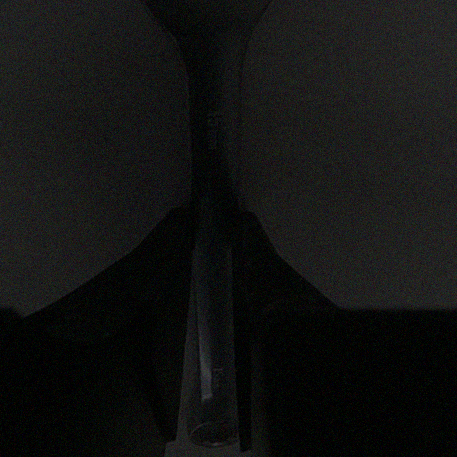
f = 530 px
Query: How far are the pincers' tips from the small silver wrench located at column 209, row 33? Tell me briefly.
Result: My estimate: 5.4 centimeters.
